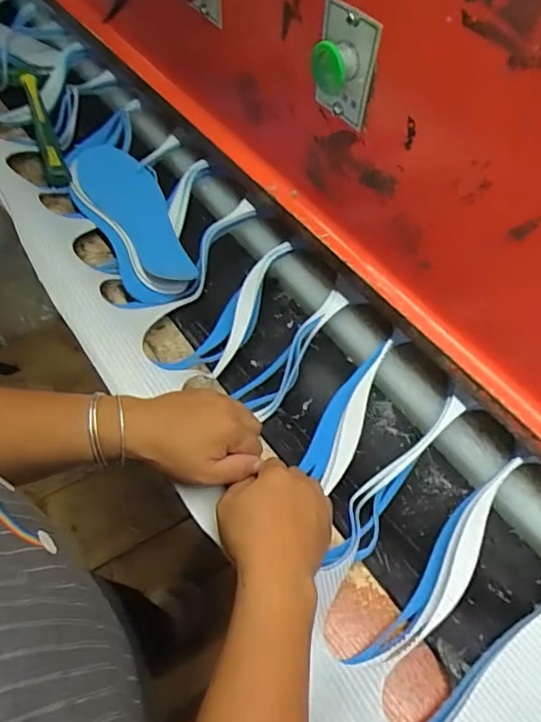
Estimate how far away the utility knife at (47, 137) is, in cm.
72.0
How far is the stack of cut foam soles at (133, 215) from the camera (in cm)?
66.1
